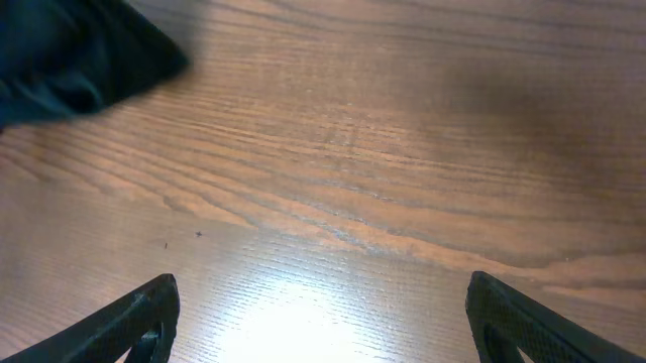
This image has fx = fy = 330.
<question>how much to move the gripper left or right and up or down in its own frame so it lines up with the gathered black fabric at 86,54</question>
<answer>To line the gripper up with the gathered black fabric at 86,54 in its own frame, it should move 224 millimeters to the left and 52 millimeters up.</answer>
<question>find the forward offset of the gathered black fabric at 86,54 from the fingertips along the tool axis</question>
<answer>The remaining forward travel before the fingers are even with the gathered black fabric at 86,54 is 257 millimeters.</answer>
